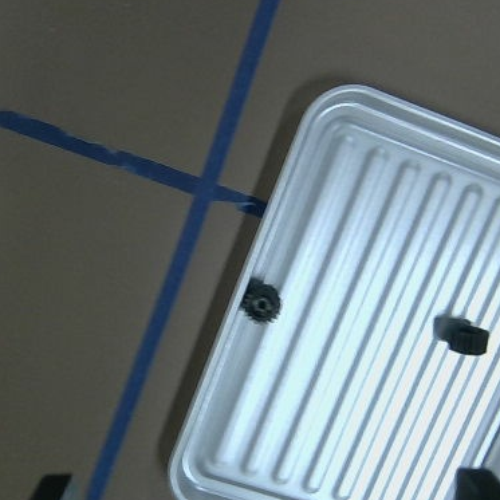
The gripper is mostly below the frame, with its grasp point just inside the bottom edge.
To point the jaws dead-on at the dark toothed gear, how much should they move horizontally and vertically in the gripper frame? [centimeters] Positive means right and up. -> 1.3, 1.4
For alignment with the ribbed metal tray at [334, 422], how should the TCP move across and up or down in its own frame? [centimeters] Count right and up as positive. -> 5.8, -6.2
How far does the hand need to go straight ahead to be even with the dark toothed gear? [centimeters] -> 18.8
